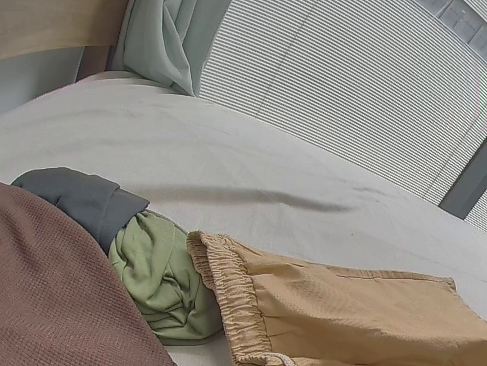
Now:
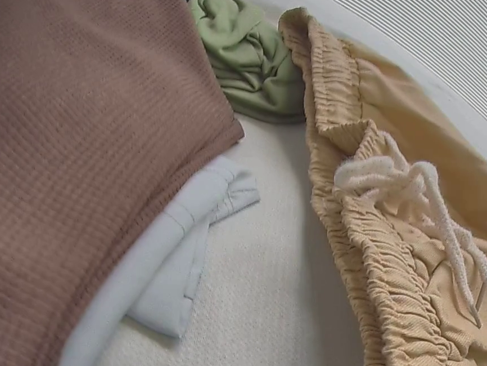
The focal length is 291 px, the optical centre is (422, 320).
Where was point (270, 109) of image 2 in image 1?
[199, 338]
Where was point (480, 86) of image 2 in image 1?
[414, 158]
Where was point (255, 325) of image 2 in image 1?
out of view
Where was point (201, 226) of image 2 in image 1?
out of view
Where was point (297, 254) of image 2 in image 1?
out of view
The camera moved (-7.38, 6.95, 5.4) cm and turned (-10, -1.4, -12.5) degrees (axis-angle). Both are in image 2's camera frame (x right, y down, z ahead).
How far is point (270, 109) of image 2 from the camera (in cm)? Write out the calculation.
Same point in image 1: (199, 338)
Lens distortion: too large to triangulate
Depth by eye ≈ 14.0 cm
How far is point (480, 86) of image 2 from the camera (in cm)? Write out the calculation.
Same point in image 1: (414, 158)
Lens distortion: too large to triangulate
Depth by eye ≈ 104.1 cm
